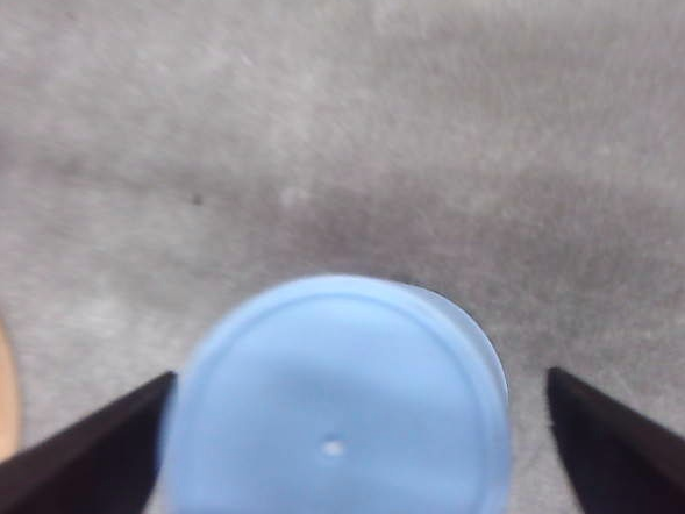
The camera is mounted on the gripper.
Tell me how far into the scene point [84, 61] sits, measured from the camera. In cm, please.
23.7 centimetres

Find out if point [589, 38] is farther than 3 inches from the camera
yes

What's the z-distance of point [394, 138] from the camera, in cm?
20.7 centimetres

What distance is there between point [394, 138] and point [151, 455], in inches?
5.8 inches

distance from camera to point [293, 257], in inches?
8.0 inches

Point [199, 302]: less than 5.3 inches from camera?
no

